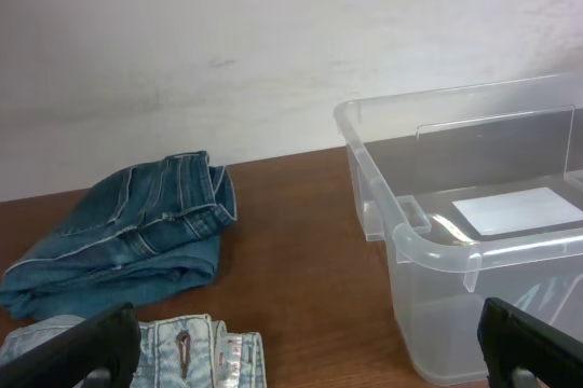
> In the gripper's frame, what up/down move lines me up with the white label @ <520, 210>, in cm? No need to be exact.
12 cm down
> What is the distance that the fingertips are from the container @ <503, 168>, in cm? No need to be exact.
43 cm
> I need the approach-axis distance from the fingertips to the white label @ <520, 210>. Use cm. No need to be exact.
28 cm
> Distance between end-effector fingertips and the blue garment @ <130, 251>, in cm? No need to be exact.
30 cm
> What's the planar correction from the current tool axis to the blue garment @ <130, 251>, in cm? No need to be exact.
18 cm left; 13 cm down
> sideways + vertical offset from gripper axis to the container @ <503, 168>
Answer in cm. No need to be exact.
24 cm right; 9 cm down
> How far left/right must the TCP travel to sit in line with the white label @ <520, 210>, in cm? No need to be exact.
24 cm right
